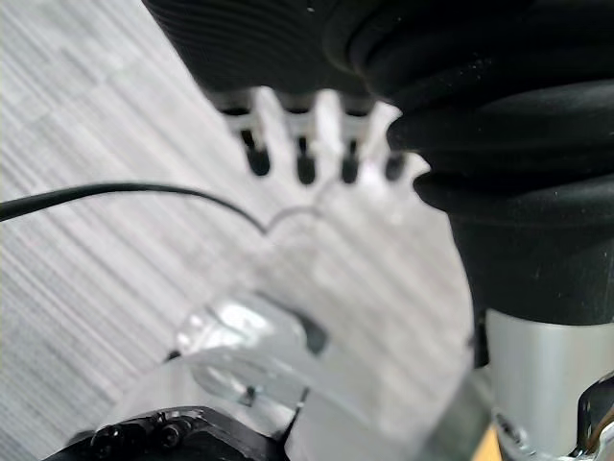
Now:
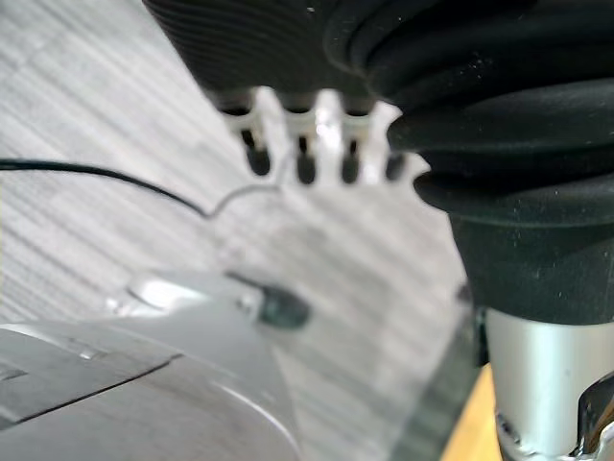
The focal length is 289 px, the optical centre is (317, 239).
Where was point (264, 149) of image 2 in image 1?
on the gripper
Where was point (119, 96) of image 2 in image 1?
[182, 122]
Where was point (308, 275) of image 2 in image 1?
[329, 304]
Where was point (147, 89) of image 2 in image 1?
[207, 119]
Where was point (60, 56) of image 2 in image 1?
[135, 80]
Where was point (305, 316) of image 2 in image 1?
[322, 344]
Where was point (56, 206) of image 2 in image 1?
[111, 212]
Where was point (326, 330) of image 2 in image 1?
[341, 361]
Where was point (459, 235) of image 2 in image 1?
on the gripper
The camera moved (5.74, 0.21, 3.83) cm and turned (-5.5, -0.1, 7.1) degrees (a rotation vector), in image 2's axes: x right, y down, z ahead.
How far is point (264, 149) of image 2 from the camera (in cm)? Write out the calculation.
In image 1: it moves with the camera, so can't triangulate
Estimated depth: about 19.1 cm
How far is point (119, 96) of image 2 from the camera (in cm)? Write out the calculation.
In image 1: (182, 122)
Lens distortion: small
Without the rotation = (182, 122) rotated by (5.5, 0.1, -7.1) degrees = (161, 107)
Parallax in x = 161 - 119 = 42 px
Pixels from centre = 161 - 317 = -156 px
Depth = (focal length * move right - pixels from centre * move ahead) / parallax = (289 * 5.74 - (-156) * 3.83) / 42 = (1658.86 - (-597.48)) / 42 = 2256.34 / 42 = 53.7 cm
